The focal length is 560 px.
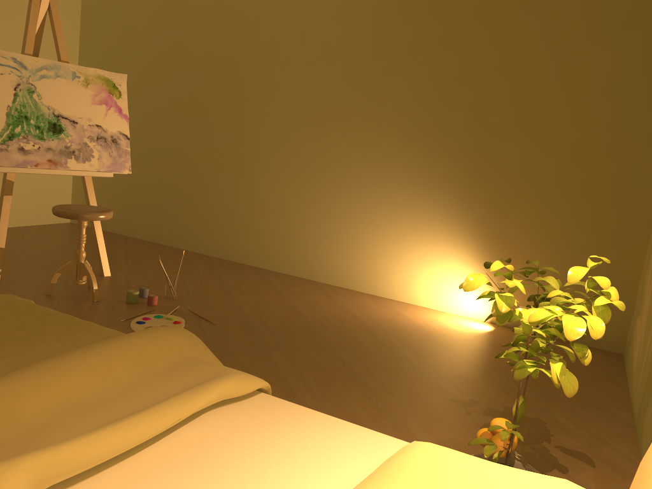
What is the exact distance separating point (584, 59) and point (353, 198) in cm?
188

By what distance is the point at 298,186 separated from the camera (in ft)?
15.4

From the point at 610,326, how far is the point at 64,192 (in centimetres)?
509

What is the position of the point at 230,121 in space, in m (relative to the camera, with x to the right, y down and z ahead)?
(-0.83, -1.07, 4.92)

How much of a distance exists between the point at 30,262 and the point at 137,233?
141cm

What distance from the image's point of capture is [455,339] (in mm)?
3658

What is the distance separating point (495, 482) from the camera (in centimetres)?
101

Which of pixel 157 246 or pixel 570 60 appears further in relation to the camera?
pixel 157 246

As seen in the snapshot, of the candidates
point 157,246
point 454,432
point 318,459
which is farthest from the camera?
point 157,246

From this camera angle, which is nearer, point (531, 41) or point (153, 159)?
point (531, 41)

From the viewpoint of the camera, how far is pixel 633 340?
11.2 feet

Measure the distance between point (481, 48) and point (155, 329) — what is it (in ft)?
10.5

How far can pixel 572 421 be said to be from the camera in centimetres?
265

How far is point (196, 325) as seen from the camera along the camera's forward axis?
329 cm

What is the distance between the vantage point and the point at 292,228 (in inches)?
188

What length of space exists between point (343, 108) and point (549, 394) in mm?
2615

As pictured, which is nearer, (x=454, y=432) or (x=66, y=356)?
(x=66, y=356)

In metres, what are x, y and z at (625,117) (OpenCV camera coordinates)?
(1.94, -0.82, 3.65)

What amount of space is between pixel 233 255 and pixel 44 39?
2681 millimetres

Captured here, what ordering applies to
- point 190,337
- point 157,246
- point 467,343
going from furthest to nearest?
1. point 157,246
2. point 467,343
3. point 190,337

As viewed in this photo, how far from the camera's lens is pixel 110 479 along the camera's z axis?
117 centimetres

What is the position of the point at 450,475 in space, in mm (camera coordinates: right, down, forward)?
(229, 425, 1039)

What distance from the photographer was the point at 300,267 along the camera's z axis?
15.7 ft
